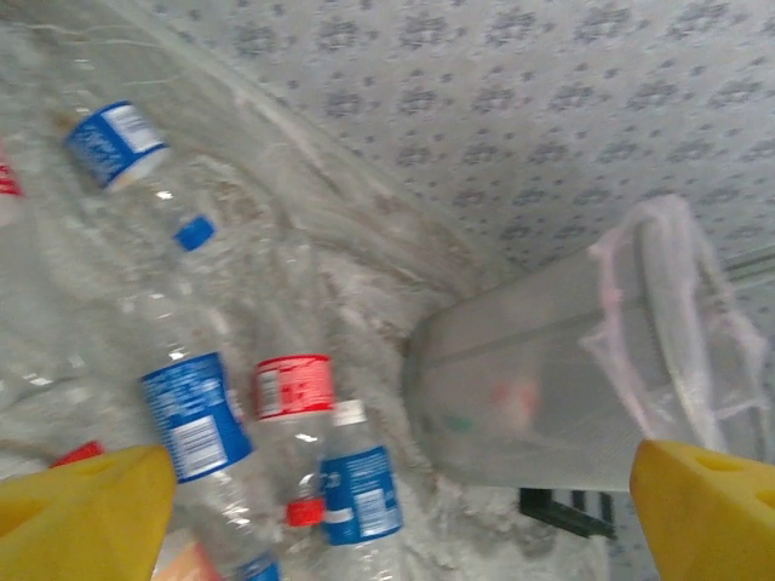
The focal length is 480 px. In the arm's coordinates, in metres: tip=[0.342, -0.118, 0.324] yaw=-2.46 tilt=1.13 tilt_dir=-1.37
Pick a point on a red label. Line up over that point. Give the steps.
Red label: pixel (9, 187)
Where the gripper would land: (54, 513)
Gap right in the image ≈ -0.085 m
Gap up in the image ≈ 0.170 m
Image right, in the arm's axes = (cos(yaw), sin(yaw)) = (cos(-2.46), sin(-2.46)) = (-0.777, -0.630)
Image up, in the arm's axes = (-sin(yaw), cos(yaw)) = (0.630, -0.777)
Move = gap right × image right + gap up × image up = -0.085 × (-0.777, -0.630) + 0.170 × (0.630, -0.777) = (0.173, -0.079) m
Target = tip + move = (0.342, -0.118) + (0.173, -0.079) = (0.515, -0.197) m
Length of the move = √(0.173² + (-0.079)²) = 0.190 m
Already lined up (within 0.02 m)? 0.190 ≥ 0.02, so no
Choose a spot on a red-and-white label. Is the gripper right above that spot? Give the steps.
Red-and-white label: pixel (294, 384)
Where the gripper would land: (54, 513)
Gap right in the image ≈ 0.124 m
Gap up in the image ≈ 0.096 m
Image right, in the arm's axes = (cos(yaw), sin(yaw)) = (cos(-2.46), sin(-2.46)) = (-0.777, -0.630)
Image up, in the arm's axes = (-sin(yaw), cos(yaw)) = (0.630, -0.777)
Move = gap right × image right + gap up × image up = 0.124 × (-0.777, -0.630) + 0.096 × (0.630, -0.777) = (-0.036, -0.153) m
Target = tip + move = (0.342, -0.118) + (-0.036, -0.153) = (0.306, -0.271) m
Length of the move = √((-0.036)² + (-0.153)²) = 0.157 m
Lined up (within 0.02 m)? 0.157 ≥ 0.02, so no
